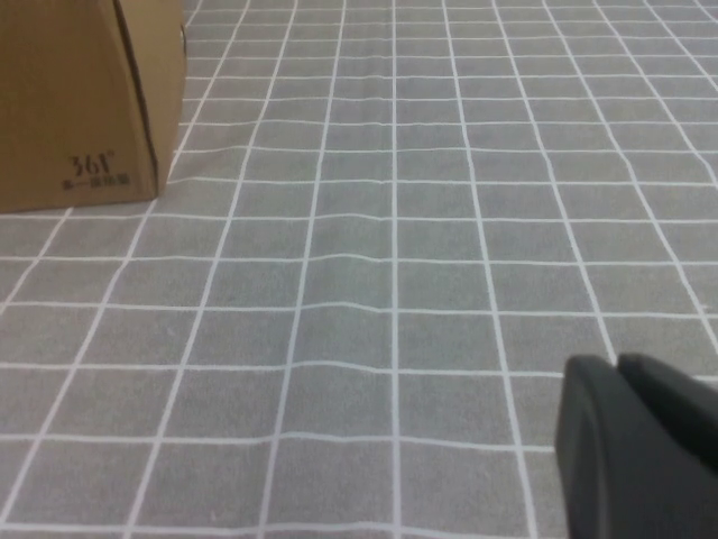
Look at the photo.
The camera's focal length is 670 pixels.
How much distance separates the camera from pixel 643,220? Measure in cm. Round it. 39 centimeters
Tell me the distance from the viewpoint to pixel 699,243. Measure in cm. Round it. 37 centimeters
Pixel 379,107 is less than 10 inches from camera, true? no
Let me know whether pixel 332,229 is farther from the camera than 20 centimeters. yes
